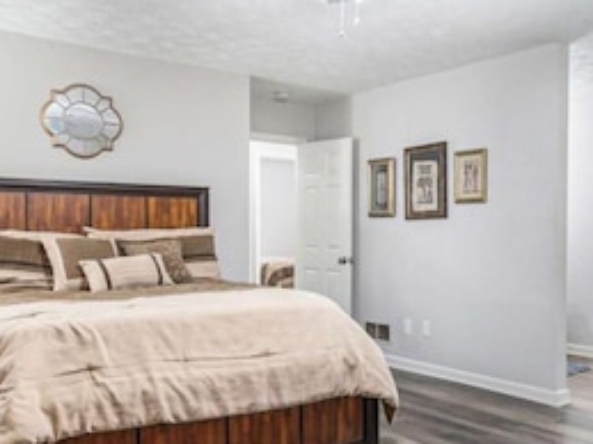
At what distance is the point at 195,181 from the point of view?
18.5 ft

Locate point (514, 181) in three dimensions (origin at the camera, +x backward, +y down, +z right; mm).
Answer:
(-4827, -302, 1625)

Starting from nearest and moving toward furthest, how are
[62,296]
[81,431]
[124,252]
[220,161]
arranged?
1. [81,431]
2. [62,296]
3. [124,252]
4. [220,161]

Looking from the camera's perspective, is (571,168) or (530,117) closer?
(530,117)

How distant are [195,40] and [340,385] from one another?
2.70m

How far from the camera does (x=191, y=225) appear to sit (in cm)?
549

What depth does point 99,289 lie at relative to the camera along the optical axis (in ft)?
14.0

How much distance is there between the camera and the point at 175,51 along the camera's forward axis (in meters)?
5.25

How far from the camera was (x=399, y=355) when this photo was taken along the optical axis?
5.96m

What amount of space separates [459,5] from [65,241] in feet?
9.19

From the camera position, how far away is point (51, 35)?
198 inches

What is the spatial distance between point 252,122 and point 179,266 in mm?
2430

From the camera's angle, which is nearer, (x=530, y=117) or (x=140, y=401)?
(x=140, y=401)

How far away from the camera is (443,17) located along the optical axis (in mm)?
4141

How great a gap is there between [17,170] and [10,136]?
232mm

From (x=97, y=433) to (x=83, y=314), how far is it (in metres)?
0.49

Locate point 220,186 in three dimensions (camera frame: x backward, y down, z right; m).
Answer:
(-5.74, -0.28, -0.56)

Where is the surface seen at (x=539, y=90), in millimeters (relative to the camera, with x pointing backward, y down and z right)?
(-4663, -956, 1754)

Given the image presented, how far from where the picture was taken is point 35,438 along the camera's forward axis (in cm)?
268

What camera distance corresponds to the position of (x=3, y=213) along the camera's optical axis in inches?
193

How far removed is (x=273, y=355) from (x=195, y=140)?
2.79 m

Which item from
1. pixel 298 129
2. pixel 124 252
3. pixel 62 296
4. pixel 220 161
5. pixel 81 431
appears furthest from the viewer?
pixel 298 129
